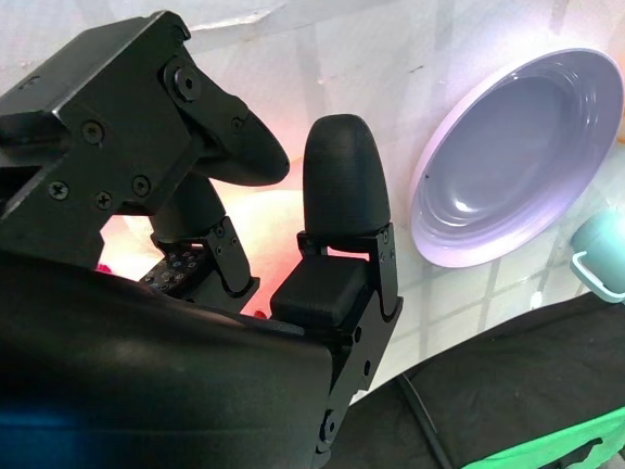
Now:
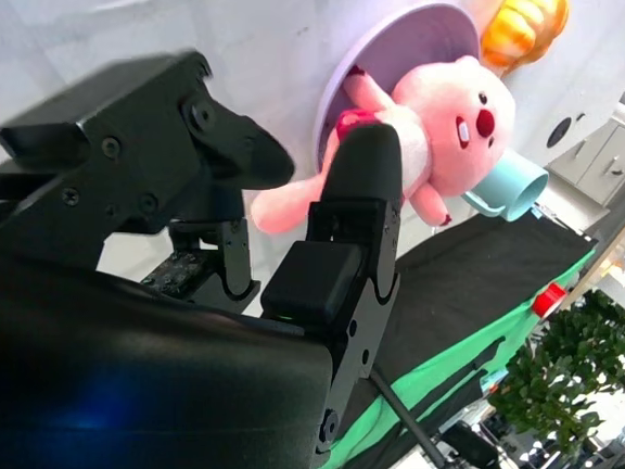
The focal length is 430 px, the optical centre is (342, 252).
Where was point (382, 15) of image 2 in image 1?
[509, 60]
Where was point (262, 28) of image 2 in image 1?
[371, 63]
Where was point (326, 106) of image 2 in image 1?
[430, 156]
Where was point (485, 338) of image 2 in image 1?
[578, 436]
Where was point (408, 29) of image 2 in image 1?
[538, 77]
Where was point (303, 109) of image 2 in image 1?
[404, 155]
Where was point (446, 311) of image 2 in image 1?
[533, 395]
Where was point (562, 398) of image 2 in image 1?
out of view
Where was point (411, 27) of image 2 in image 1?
[543, 75]
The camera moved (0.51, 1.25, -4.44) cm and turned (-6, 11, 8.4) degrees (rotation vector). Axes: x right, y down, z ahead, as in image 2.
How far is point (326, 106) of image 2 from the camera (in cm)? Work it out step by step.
Same point in image 1: (430, 156)
Lens distortion: small
Without the rotation = (430, 156) rotated by (6, -11, -8.4) degrees = (329, 104)
Parallax in x = 329 - 326 = 3 px, too small to triangulate
Depth by eye ~ 34.1 cm
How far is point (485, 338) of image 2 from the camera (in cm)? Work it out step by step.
Same point in image 1: (578, 436)
Lens distortion: small
Without the rotation = (578, 436) rotated by (6, -11, -8.4) degrees = (492, 346)
Parallax in y = 346 - 338 = 8 px, too small to triangulate
Depth by eye ~ 99.0 cm
